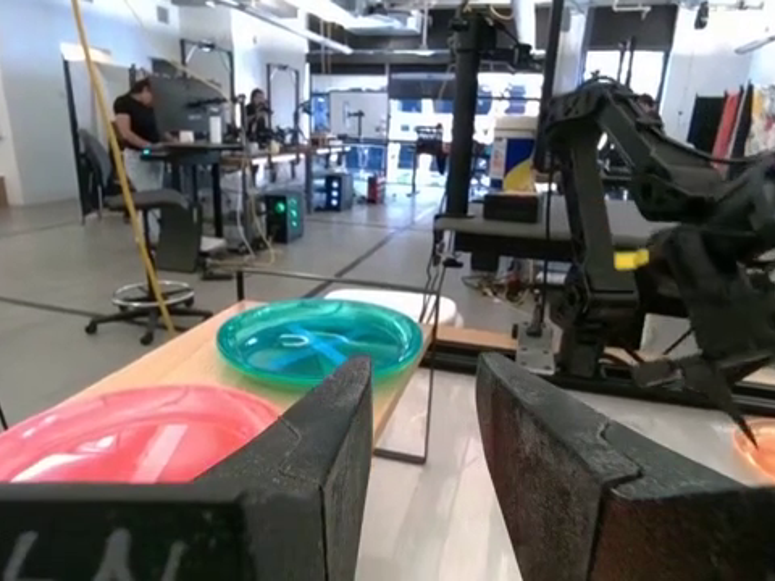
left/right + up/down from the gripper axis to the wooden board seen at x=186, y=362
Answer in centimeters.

Move the gripper 15.5 cm to the left and 12.5 cm down.

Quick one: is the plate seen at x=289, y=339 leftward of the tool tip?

Yes.

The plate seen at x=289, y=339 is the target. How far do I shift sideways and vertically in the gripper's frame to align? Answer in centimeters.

The sideways and vertical offset from the gripper's axis to the plate seen at x=289, y=339 is 8.3 cm to the left and 12.2 cm down.

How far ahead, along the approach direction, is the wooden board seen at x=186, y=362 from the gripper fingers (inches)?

Still 10.0 in.

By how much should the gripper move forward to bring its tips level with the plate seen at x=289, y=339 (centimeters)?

The plate seen at x=289, y=339 is 28.9 cm ahead.

